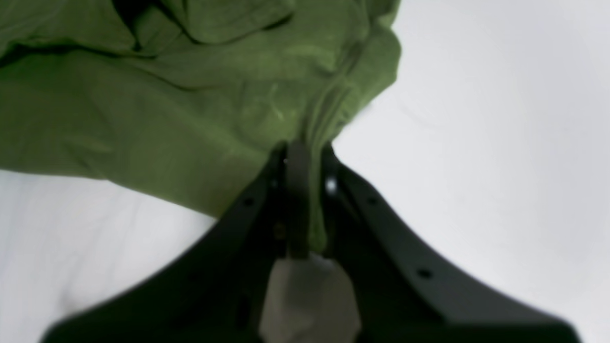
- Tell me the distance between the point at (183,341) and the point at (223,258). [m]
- 0.023 metres
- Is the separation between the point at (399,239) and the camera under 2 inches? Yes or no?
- no
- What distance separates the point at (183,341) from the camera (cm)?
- 4.1 centimetres
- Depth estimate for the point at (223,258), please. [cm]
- 6.3 centimetres
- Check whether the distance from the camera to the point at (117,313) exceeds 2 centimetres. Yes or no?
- yes
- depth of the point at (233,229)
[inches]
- 2.9 inches
